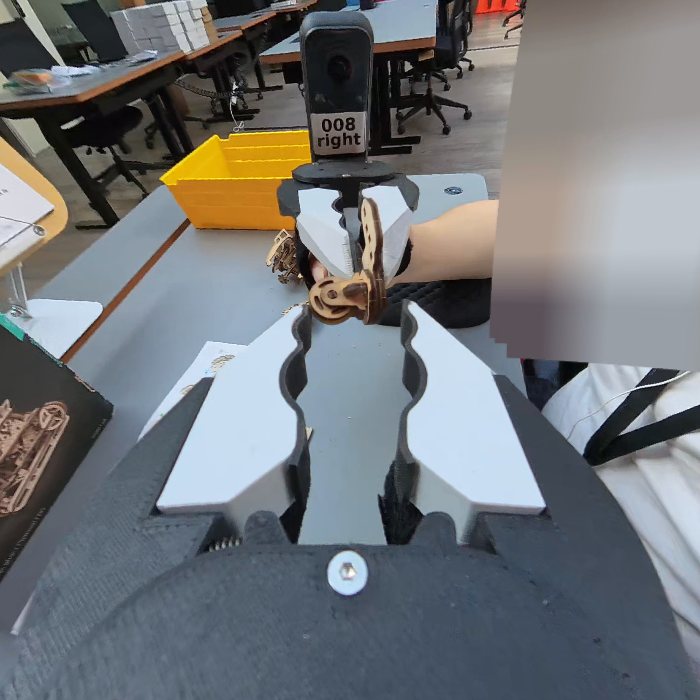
Q1. Can you tell how far pixel [663, 480] is from the camera?
A1. Approx. 0.26 meters.

Q2. Which one is more in the foreground, pixel [48, 148] or pixel [583, 481]?
A2. Pixel [583, 481].

Q3. What's nearer the camera in this picture, pixel [268, 24] or pixel [232, 416]?
A3. Pixel [232, 416].

Q4. Guess how far pixel [220, 51] is from the lens.
A4. Approx. 2.98 meters.

